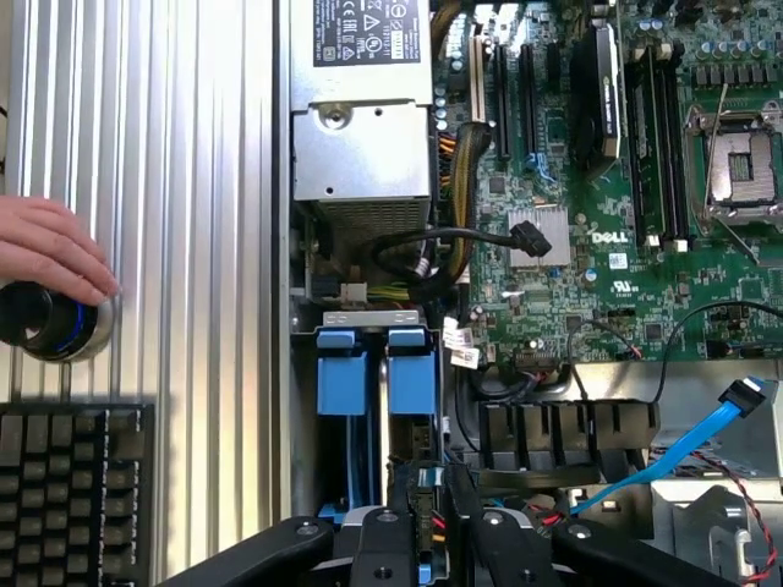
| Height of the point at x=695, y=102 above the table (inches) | 0.8 |
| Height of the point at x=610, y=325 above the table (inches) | 0.8 |
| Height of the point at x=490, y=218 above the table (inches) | 0.9 |
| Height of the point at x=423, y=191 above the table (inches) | 6.5 |
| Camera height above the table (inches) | 14.7 |
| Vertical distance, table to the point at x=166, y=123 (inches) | 0.0 |
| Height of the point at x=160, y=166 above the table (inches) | 0.0 |
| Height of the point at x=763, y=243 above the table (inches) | 0.7 |
